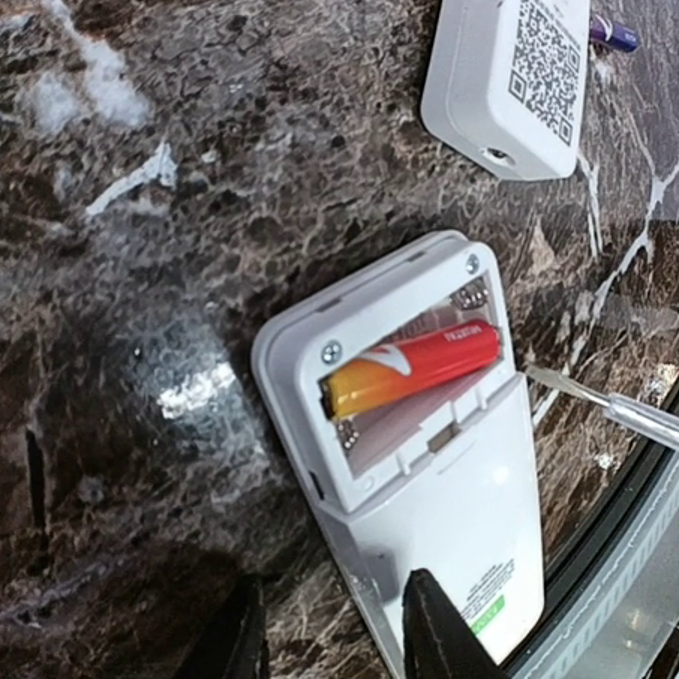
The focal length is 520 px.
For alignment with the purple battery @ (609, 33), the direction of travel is right.
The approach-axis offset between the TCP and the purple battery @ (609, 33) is 9.7 cm.
